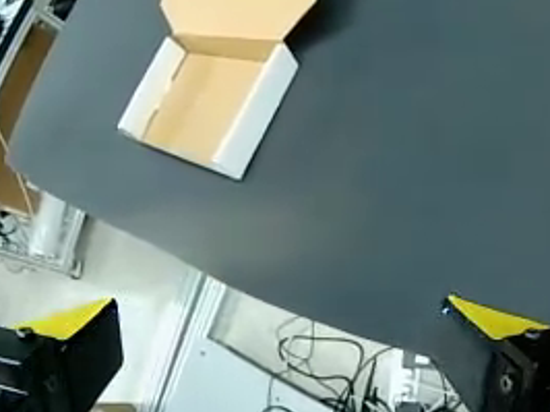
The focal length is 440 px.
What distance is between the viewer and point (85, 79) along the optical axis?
2.345 feet

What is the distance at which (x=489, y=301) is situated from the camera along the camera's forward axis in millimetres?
289

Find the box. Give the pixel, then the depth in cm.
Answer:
(230,30), 46.7 cm

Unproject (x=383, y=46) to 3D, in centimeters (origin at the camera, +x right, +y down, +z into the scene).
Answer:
(10.8, -15.6, 40.0)

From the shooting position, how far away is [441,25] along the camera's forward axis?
14.56 inches

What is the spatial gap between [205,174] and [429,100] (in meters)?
0.249

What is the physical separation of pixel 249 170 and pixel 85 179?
1.002ft

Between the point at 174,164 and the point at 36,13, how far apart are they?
4.421ft

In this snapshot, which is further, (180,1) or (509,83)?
(180,1)

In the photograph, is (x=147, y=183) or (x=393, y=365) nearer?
(x=147, y=183)

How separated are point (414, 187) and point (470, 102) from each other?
0.089 meters

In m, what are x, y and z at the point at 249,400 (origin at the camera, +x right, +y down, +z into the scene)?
(-0.072, 0.534, 1.109)

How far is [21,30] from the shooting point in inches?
52.80

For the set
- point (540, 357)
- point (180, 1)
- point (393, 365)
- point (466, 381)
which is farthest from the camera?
point (393, 365)

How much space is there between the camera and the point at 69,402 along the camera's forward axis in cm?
8.6

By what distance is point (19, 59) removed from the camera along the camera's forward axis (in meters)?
1.478

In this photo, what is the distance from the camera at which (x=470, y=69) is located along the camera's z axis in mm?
343

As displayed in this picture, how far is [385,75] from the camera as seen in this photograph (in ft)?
1.276
